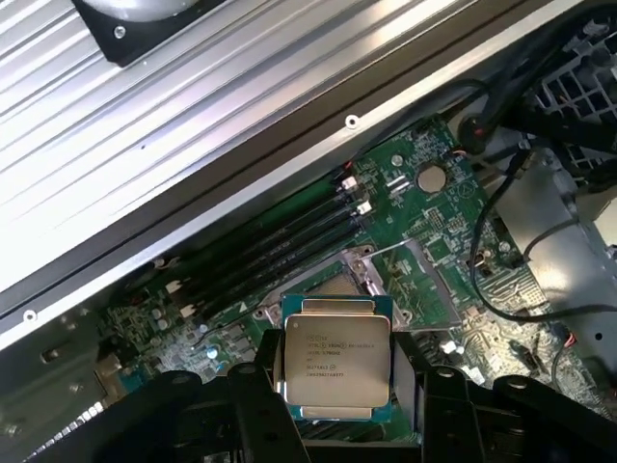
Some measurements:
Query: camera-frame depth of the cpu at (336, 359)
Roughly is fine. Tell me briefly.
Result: 14 centimeters or so.
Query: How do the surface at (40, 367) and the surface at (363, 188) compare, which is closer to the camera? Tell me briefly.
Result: The surface at (40, 367) is nearer.
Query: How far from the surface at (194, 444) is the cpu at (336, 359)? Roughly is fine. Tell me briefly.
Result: Just about 6 centimeters.
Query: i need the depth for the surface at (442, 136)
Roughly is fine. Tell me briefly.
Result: I'd estimate 28 centimeters.
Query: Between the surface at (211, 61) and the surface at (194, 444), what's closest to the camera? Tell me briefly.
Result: I'd say the surface at (194, 444).
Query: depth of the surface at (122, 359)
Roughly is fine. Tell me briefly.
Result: Somewhere near 28 centimeters.
